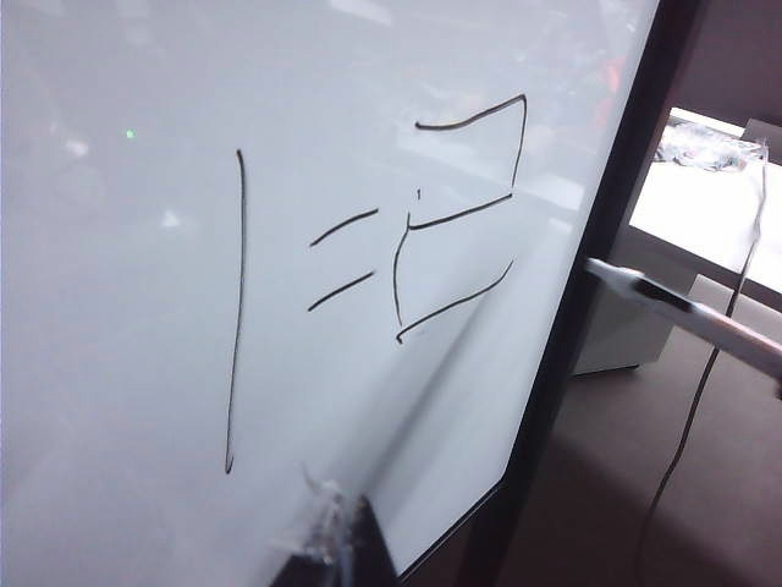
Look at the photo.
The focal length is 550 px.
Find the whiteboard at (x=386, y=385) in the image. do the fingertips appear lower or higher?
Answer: lower
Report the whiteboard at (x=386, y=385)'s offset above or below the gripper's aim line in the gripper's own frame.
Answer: down by 95 millimetres
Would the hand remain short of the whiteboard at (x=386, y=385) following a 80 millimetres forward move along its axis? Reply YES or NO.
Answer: YES
